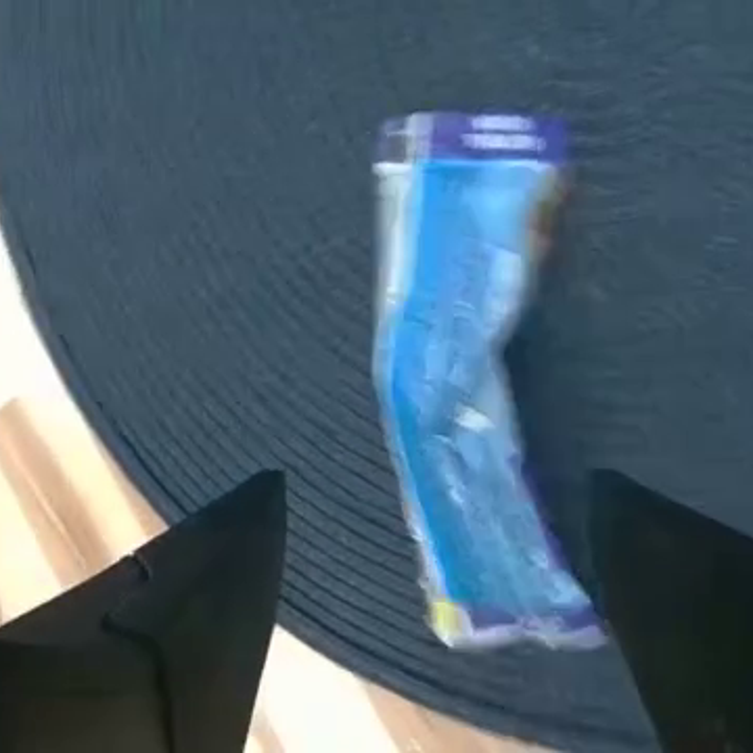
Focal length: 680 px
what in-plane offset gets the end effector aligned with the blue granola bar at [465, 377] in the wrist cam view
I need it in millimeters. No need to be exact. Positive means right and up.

(10, 4)

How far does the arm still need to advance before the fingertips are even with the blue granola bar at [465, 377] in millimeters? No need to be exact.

45

